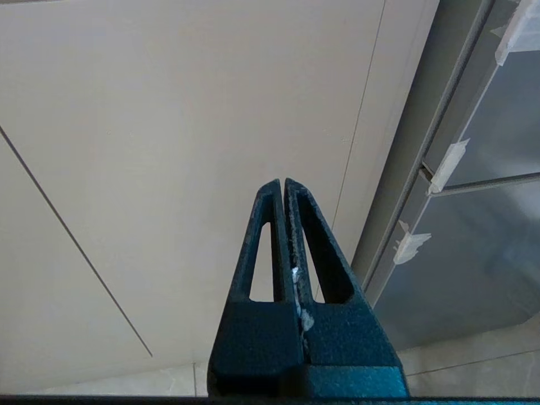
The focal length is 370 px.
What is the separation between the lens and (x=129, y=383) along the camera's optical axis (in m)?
1.10

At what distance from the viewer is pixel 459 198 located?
0.57 metres

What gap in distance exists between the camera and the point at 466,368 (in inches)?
43.31

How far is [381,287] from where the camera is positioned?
774 millimetres

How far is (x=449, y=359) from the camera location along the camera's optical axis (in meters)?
1.12

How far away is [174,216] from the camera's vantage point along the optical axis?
59.3cm

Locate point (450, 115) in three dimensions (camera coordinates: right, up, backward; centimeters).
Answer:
(23.2, 11.3, -48.2)

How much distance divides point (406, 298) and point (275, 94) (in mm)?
594

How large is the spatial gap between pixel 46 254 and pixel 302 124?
472 mm

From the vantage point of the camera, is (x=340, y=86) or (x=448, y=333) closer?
(x=340, y=86)

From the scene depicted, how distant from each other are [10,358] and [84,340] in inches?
7.71

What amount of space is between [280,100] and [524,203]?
0.45 meters

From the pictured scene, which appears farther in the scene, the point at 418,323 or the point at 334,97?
the point at 418,323

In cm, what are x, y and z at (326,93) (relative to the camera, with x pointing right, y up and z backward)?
(7.2, 14.0, -47.6)

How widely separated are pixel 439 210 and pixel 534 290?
22.39 inches

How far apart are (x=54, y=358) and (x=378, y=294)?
0.83 metres

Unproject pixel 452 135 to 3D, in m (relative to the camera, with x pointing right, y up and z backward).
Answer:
(0.235, 0.086, -0.484)

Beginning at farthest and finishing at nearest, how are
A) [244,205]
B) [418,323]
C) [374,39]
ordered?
[418,323] → [244,205] → [374,39]

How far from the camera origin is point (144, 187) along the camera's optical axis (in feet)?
1.74

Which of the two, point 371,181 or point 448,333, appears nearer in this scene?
point 371,181

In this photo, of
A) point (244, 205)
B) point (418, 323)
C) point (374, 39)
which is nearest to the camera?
point (374, 39)

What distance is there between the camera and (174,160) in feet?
1.65

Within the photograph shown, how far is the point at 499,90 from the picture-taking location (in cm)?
42.7
